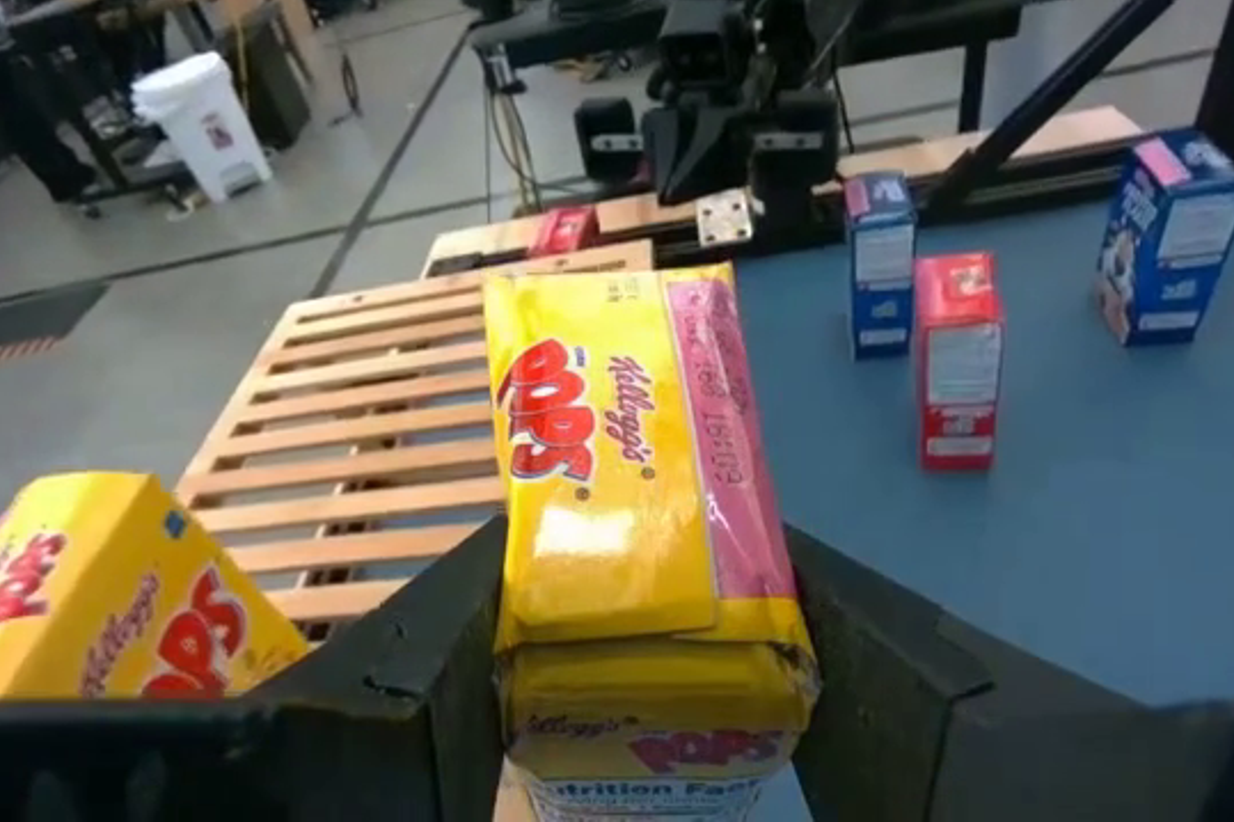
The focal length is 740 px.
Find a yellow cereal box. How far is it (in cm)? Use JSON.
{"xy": [658, 665], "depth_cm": 7.8}
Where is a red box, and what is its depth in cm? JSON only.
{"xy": [958, 298], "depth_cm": 41.3}
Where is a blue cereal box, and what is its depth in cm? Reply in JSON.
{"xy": [1182, 200], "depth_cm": 44.4}
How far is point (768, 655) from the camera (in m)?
0.078
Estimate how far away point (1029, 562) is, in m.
0.418
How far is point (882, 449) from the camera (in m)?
0.503
